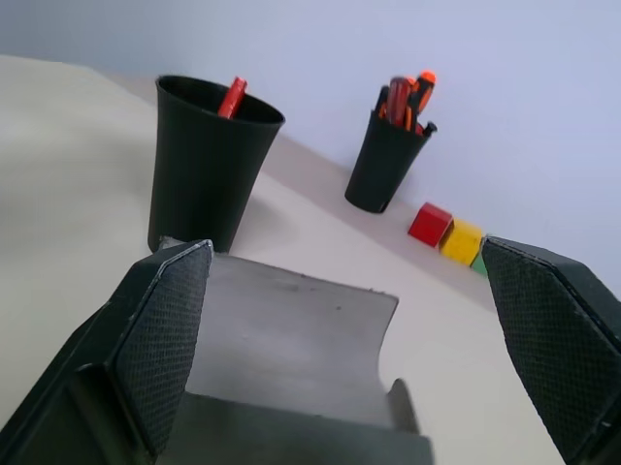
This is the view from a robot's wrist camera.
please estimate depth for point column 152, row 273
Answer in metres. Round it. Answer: Somewhere near 0.07m.
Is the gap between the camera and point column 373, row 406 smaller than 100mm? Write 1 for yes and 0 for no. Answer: 0
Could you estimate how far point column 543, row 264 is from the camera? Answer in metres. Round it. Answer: Somewhere near 0.07m.
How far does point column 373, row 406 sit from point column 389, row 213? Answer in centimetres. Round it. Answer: Roughly 36cm.
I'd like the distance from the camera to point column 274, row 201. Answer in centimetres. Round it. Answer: Close to 44cm.
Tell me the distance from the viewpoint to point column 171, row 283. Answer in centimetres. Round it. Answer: The camera is 7cm from point column 171, row 283.
